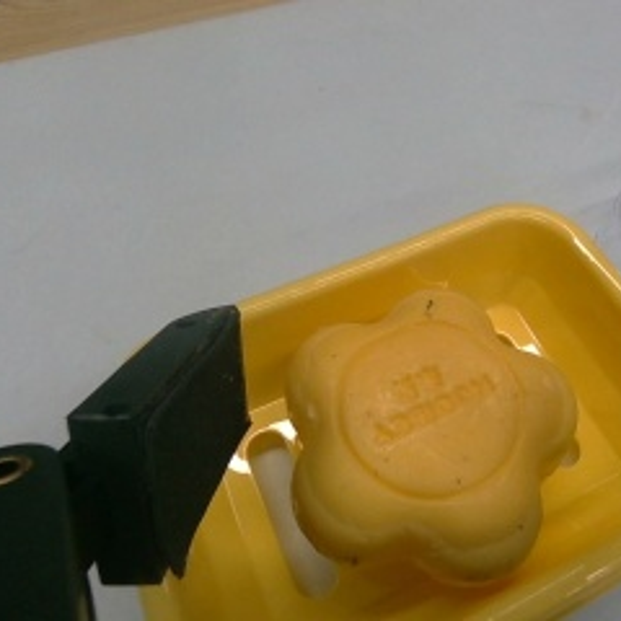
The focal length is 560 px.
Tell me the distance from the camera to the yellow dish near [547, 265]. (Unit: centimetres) Roughly 15.8 cm from the viewpoint.
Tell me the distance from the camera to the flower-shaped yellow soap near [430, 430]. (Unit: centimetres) Roughly 11.2 cm from the viewpoint.
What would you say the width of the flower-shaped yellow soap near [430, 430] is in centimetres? About 5.8 cm.
